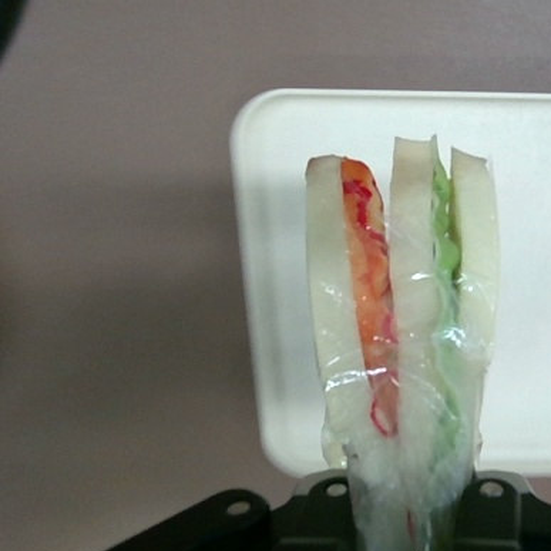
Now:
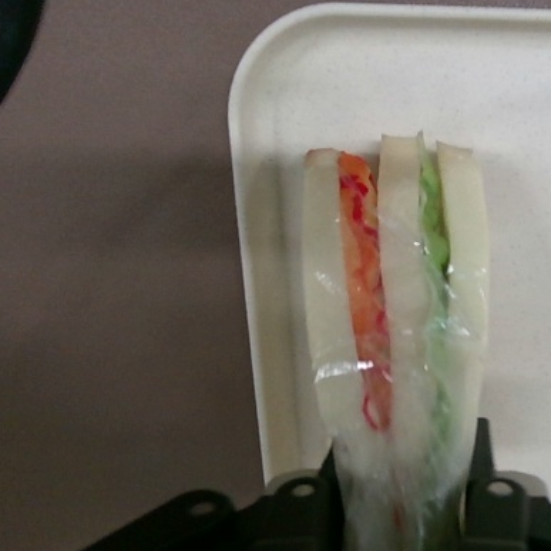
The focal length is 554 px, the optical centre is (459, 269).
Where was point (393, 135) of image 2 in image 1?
[322, 153]
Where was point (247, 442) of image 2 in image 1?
[246, 324]
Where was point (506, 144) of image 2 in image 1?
[381, 158]
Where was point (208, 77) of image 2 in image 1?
[226, 124]
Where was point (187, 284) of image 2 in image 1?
[214, 233]
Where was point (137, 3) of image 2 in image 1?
[190, 88]
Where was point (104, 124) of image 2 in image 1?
[172, 148]
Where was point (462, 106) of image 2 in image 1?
[357, 138]
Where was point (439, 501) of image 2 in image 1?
moved
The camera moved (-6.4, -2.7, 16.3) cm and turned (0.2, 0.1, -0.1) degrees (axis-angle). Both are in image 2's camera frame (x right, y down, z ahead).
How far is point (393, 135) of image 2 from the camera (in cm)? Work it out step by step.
Same point in image 1: (322, 153)
Lens distortion: small
Without the rotation = (322, 153) rotated by (-0.2, -0.1, 0.1) degrees = (321, 155)
Parallax in x = 321 − 393 = -72 px
Pixels from centre = 321 − 459 = -138 px
Depth = (focal length × move right − pixels from centre × move ahead) / parallax = (554 × (-6.4) − (-138) × 16.3) / (-72) = (-3545.6 − (-2249.4)) / (-72) = -1296.2 / (-72) = 18.0 cm
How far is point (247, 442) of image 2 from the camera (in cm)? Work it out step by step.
Same point in image 1: (246, 324)
Lens distortion: small
Without the rotation = (246, 324) rotated by (-0.2, -0.1, 0.1) degrees = (245, 326)
Parallax in y = 326 − 442 = -116 px
Pixels from centre = 326 − 269 = 57 px
Depth = (focal length × move down − pixels from centre × move ahead) / parallax = (554 × (-2.7) − 57 × 16.3) / (-116) = (-1495.8 − 929.1) / (-116) = -2424.9 / (-116) = 20.9 cm
